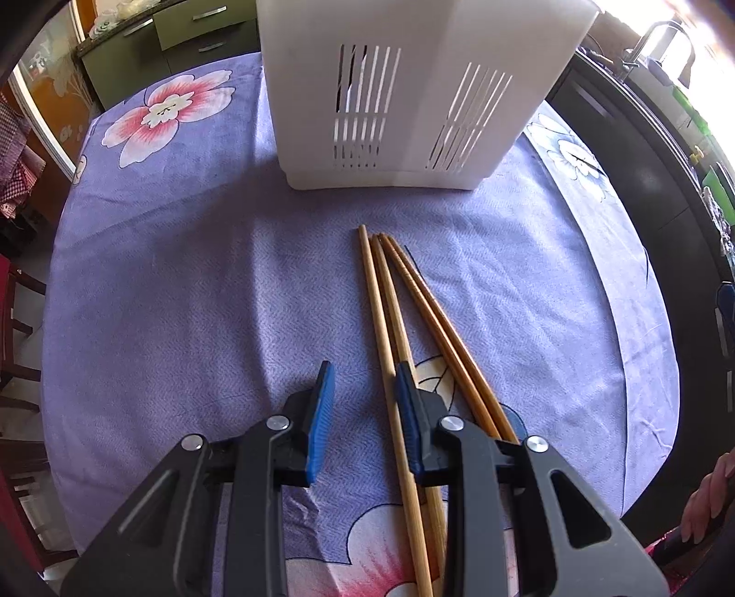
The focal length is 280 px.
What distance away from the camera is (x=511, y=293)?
0.506 feet

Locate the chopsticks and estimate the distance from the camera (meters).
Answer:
[391, 322], 0.140 meters

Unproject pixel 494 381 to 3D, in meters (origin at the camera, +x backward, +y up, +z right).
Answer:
(-0.136, -0.043, 0.069)

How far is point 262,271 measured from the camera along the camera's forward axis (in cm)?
14.1

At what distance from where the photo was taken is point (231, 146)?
168mm

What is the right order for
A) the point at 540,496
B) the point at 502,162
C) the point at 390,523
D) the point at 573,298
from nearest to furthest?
the point at 540,496 < the point at 390,523 < the point at 573,298 < the point at 502,162

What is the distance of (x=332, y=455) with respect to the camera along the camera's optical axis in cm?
11.7

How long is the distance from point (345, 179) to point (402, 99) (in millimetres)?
63

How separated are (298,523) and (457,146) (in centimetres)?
21.0

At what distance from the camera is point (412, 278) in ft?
0.480

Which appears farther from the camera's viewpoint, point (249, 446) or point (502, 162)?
point (502, 162)

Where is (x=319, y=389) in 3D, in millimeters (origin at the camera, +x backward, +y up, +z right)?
(-104, -34, -17)

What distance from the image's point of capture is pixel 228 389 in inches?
4.73

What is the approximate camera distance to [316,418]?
0.086 m

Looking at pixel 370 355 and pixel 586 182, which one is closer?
pixel 370 355

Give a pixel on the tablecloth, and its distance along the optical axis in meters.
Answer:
(184,276), 0.135 meters

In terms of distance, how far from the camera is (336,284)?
0.144 metres

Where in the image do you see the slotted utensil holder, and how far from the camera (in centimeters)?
(414, 92), 9.7 centimeters

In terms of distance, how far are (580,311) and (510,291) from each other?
66 millimetres

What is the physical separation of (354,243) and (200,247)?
3.53 inches
